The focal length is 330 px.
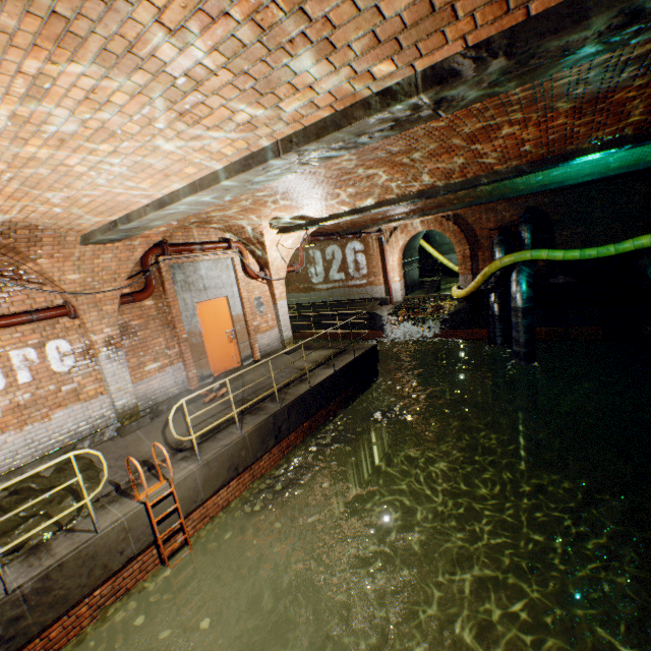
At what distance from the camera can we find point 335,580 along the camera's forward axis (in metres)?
8.42

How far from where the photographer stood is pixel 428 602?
799 centimetres

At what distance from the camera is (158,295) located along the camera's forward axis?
309 inches

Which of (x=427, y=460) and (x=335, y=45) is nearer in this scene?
(x=335, y=45)

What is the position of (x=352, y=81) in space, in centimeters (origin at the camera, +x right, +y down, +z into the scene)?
(18, -164, 220)

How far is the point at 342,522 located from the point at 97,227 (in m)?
9.65

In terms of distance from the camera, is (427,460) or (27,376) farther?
(427,460)

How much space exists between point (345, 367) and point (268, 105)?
8488 millimetres

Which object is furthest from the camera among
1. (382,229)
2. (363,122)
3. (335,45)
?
(382,229)

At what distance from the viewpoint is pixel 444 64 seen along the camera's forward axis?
2.04 m

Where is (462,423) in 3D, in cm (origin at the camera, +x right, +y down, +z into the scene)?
(618, 443, 1470)

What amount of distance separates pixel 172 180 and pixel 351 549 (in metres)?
10.0

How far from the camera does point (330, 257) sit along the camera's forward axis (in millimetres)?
20438

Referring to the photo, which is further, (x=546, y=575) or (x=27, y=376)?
(x=546, y=575)

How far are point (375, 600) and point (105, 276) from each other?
9736mm

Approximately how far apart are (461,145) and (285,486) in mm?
8063

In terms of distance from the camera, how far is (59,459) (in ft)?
14.6

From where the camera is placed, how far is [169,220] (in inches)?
188

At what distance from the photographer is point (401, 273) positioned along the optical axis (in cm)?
1862

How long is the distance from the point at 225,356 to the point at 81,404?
350cm

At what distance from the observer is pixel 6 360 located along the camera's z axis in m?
5.69

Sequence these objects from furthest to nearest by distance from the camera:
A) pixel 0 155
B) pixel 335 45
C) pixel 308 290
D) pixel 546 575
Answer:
pixel 308 290 > pixel 546 575 > pixel 0 155 > pixel 335 45

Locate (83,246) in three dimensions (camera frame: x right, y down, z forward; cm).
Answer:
(-427, -139, 575)
